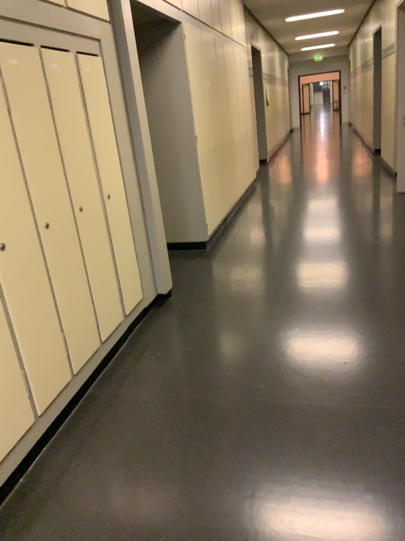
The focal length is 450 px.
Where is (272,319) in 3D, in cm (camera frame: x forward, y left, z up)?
(305, -48, -37)

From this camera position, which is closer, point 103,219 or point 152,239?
point 103,219

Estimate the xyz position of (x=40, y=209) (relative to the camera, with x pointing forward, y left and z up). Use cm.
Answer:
(206, 74, 25)

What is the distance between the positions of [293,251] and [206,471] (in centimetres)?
276

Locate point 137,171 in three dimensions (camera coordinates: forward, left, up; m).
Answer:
(3.10, 0.44, 0.64)

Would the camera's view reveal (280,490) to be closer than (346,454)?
Yes

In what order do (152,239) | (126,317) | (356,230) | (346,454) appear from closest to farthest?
(346,454), (126,317), (152,239), (356,230)

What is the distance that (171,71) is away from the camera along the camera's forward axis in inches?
166

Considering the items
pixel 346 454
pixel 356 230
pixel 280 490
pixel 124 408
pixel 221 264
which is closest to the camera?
pixel 280 490

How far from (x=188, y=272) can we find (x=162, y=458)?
2304 millimetres

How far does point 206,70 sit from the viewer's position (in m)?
4.90

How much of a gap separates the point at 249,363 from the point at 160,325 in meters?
0.82

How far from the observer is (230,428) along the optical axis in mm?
2062

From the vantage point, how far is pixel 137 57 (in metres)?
4.25

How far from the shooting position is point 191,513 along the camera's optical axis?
166cm

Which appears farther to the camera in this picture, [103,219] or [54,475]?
[103,219]

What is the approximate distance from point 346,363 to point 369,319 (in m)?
0.54

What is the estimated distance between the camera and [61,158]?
223 cm

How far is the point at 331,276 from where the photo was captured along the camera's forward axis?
3.60 meters

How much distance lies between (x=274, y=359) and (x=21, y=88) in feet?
6.15

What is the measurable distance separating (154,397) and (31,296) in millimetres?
838

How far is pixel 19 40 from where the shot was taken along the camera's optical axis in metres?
1.98

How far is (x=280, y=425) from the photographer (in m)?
2.05
